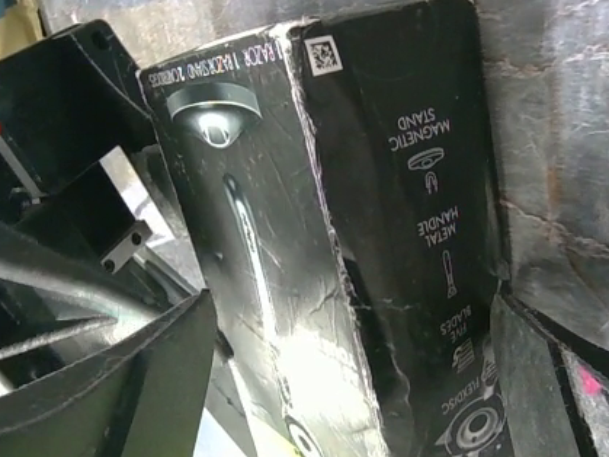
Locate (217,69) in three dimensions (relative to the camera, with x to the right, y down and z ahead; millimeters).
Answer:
(-21, -38, 139)

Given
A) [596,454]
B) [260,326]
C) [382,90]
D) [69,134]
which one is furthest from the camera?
[69,134]

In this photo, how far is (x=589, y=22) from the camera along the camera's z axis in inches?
4.36

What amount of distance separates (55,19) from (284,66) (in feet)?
1.457

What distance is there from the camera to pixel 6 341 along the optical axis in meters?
0.199

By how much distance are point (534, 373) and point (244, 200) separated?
8.3cm

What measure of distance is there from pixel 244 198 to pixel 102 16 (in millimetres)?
285

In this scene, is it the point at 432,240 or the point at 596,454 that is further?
the point at 432,240

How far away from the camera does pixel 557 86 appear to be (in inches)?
4.80

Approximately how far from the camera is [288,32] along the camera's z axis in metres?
0.109

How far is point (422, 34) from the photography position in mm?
122

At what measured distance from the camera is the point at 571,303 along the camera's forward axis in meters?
0.139

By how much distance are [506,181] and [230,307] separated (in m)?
0.099

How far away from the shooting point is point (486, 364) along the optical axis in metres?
0.144

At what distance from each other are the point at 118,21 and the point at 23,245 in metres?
0.219

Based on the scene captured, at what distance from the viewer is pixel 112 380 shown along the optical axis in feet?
0.307

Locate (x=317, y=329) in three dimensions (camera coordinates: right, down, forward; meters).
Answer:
(0.003, 0.025, 0.141)

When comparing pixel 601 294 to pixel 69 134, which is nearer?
pixel 601 294

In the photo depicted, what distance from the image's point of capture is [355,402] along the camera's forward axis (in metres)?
0.138

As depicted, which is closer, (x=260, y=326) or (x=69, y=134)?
(x=260, y=326)

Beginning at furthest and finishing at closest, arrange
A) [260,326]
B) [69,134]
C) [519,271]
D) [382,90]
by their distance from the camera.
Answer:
[69,134]
[260,326]
[519,271]
[382,90]

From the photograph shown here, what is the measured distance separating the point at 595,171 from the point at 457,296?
43 millimetres

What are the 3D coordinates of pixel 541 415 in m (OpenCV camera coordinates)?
(0.045, 0.035, 0.104)
